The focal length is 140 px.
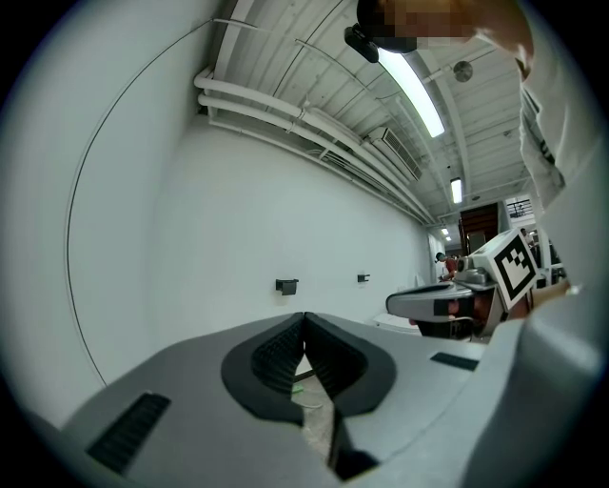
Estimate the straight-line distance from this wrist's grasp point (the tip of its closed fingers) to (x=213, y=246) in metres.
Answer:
1.132

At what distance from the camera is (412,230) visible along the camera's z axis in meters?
3.108

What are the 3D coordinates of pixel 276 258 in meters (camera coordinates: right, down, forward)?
(-0.235, 0.137, 1.252)

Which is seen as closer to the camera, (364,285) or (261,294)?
(261,294)

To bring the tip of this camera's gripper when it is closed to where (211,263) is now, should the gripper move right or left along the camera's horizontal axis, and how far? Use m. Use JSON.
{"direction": "left", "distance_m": 0.698}

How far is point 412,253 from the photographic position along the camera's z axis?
9.510ft

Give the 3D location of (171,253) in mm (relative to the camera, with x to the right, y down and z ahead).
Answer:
(-955, 71, 832)

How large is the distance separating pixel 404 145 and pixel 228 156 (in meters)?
2.308

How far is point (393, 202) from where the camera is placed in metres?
2.506

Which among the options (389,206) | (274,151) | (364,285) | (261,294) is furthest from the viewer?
(389,206)

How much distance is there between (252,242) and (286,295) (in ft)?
1.838

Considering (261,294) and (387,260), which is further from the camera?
(387,260)

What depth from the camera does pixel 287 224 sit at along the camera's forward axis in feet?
4.475

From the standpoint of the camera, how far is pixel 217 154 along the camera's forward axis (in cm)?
110.0

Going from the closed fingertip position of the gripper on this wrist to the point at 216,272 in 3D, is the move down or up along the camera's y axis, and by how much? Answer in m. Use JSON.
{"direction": "down", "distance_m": 0.166}

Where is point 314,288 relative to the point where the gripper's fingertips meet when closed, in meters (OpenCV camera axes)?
(0.107, 0.400, 1.295)

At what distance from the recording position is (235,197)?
1145 mm

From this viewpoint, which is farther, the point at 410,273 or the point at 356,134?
the point at 410,273

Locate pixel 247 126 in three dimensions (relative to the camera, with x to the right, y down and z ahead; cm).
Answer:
(-59.4, -126.1, 124.1)

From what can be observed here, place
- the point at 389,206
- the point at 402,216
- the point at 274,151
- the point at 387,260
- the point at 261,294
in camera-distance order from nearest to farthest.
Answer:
the point at 261,294
the point at 274,151
the point at 387,260
the point at 389,206
the point at 402,216

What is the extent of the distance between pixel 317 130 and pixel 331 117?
271mm

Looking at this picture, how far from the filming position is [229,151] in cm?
116.8

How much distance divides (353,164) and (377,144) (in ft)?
1.364

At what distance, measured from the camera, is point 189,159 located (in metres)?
0.961

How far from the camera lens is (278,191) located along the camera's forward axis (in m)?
1.367

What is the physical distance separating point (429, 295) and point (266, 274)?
1169 millimetres

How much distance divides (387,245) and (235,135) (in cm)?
269.0
